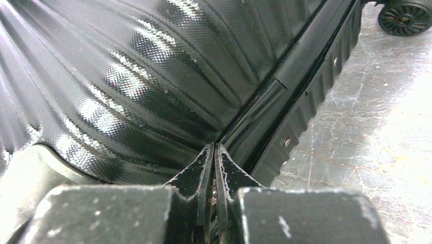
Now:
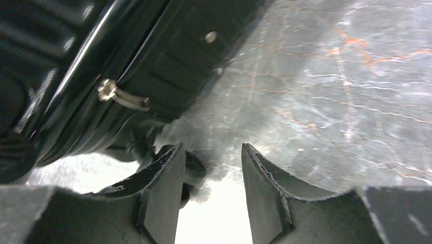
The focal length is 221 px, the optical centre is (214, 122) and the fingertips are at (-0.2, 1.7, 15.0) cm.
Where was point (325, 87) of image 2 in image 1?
[383, 201]
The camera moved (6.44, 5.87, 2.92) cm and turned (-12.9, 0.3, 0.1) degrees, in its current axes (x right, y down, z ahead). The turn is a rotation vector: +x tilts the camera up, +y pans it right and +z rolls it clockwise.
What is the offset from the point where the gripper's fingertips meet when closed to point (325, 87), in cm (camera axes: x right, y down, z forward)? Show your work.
Match in image 1: (383, 201)
Lens distortion: small
With the camera's turn undone = (383, 201) rotated by (12.9, -0.3, -0.1) degrees = (373, 148)
Disparity in y = 148 − 87 = 61 px
Pixels from centre = 148 − 122 = 26 px
Depth = (focal length × move down − pixels from centre × move ahead) ÷ disparity = (221 × 5.87 − 26 × 2.92) ÷ 61 = (1297.27 − 75.92) ÷ 61 = 1221.35 ÷ 61 = 20.0 cm
Right of the camera = (x − centre x) × depth ÷ focal length = (325 − 214) × 20.0 ÷ 221 = 10.0 cm
Down from the camera = (y − centre y) × depth ÷ focal length = (87 − 122) × 20.0 ÷ 221 = -3.2 cm
From the fingertips = (right, down, depth) − fingertips = (10.0, -3.2, 20.0) − (-0.2, 1.7, 15.0) = (10.2, -4.9, 5.0) cm
Would closing now pinch that exact spot? no
